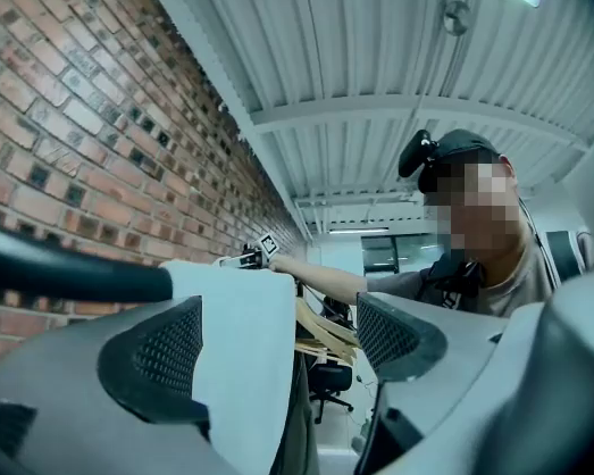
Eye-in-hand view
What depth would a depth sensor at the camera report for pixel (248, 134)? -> about 1.08 m
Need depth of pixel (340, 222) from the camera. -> about 4.24 m
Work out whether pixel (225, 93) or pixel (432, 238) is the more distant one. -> pixel (432, 238)
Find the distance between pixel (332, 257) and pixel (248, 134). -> about 3.59 m
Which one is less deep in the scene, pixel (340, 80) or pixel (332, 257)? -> pixel (340, 80)
